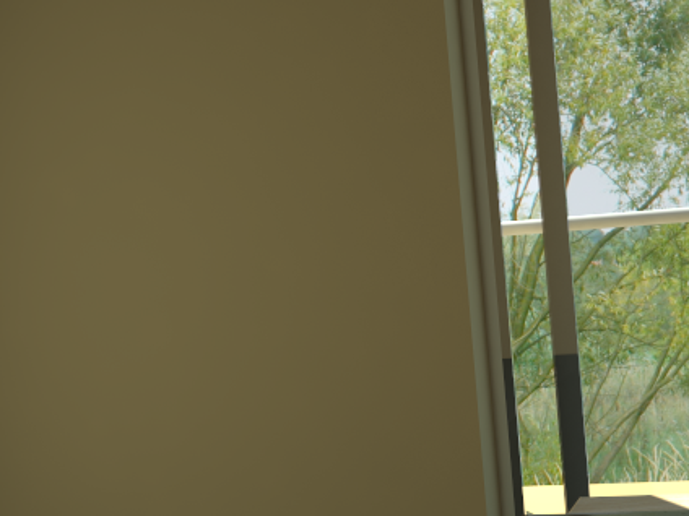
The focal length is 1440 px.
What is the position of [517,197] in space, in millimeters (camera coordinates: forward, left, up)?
(3781, -457, 161)

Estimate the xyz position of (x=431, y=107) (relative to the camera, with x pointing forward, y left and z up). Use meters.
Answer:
(3.67, -0.22, 0.38)

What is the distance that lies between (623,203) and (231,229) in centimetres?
103

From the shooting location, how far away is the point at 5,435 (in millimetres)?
4115

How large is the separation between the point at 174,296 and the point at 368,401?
604mm

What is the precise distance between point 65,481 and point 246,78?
48.3 inches

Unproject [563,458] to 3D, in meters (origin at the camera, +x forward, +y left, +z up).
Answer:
(3.78, -0.58, -0.53)

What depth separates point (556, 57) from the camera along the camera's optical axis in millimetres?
3728

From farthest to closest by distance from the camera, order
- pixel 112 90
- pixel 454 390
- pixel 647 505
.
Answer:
1. pixel 112 90
2. pixel 454 390
3. pixel 647 505

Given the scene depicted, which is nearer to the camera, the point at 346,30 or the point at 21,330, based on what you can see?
the point at 346,30

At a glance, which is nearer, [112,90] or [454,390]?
[454,390]

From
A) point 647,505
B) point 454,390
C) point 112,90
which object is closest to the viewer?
point 647,505

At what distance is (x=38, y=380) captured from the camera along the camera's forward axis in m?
4.07

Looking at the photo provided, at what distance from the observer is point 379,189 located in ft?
12.2

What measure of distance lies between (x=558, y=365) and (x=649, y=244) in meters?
0.40

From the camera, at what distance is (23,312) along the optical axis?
4071 mm

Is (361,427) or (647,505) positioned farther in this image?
(361,427)

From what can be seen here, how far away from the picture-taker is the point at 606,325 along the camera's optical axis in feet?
12.2

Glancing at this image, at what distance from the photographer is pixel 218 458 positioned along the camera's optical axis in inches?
154

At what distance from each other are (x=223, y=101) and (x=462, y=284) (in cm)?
80

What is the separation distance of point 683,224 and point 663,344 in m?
0.32

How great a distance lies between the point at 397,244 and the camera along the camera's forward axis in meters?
3.72

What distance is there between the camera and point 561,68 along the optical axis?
12.2 ft
